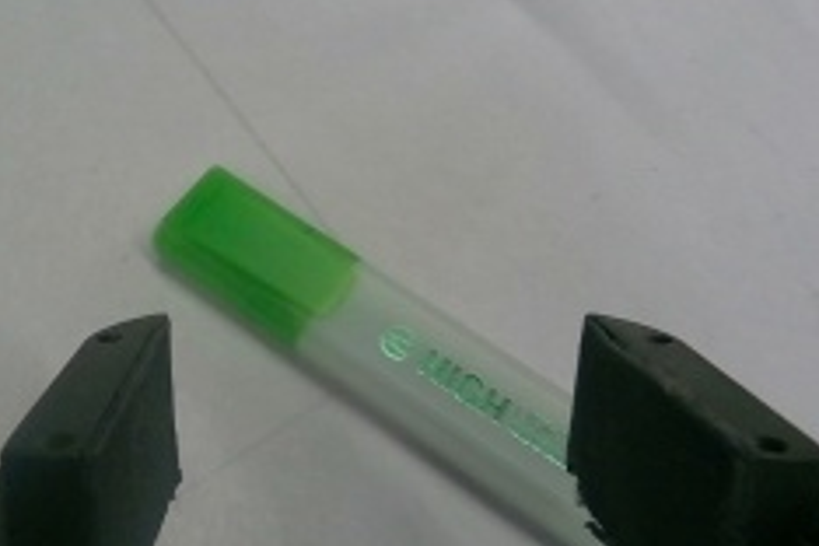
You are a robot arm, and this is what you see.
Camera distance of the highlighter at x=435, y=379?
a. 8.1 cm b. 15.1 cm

b

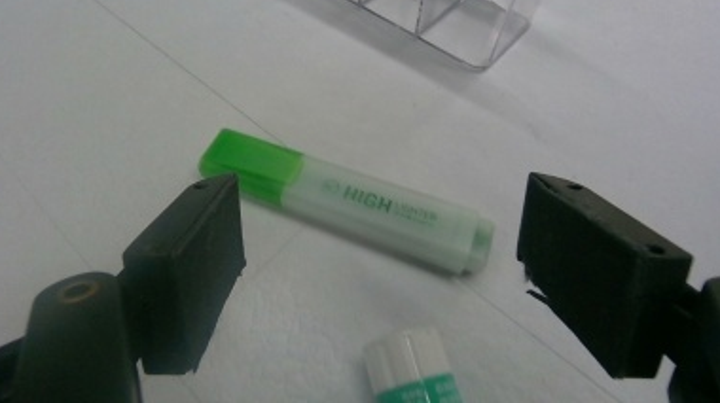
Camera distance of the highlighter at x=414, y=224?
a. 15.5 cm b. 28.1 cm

a

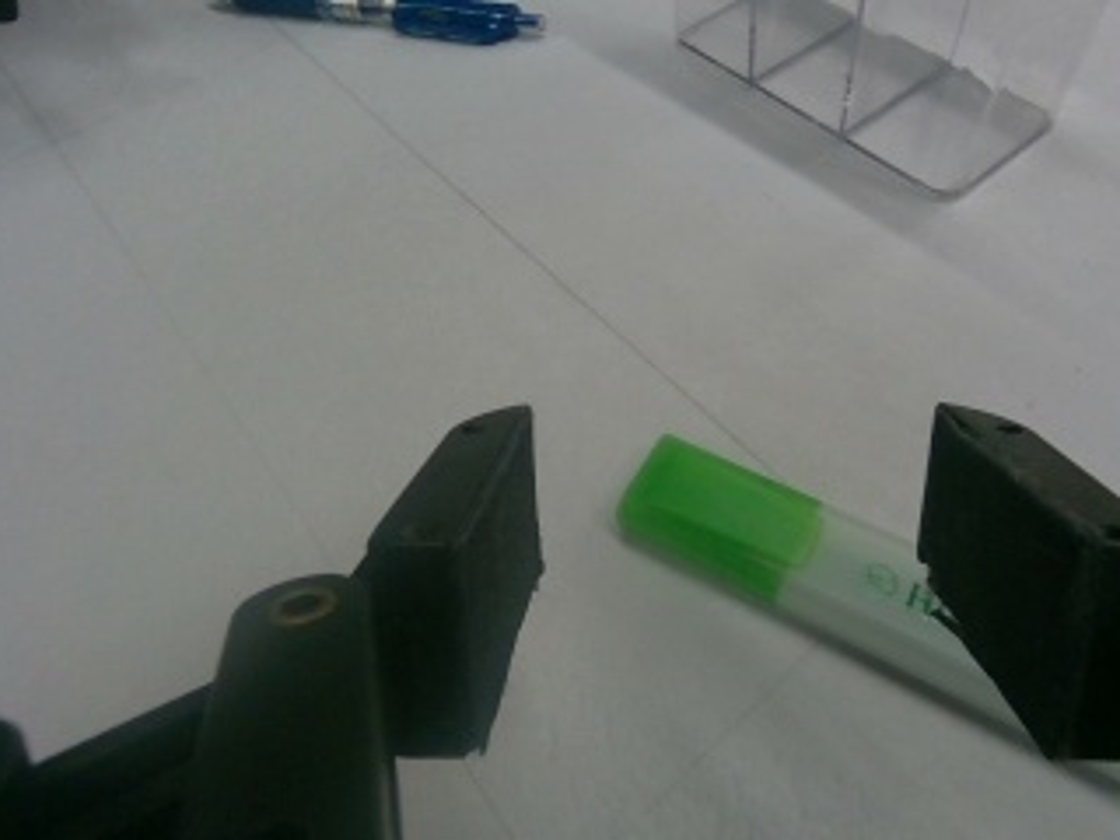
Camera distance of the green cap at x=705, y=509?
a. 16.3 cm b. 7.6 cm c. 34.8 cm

a

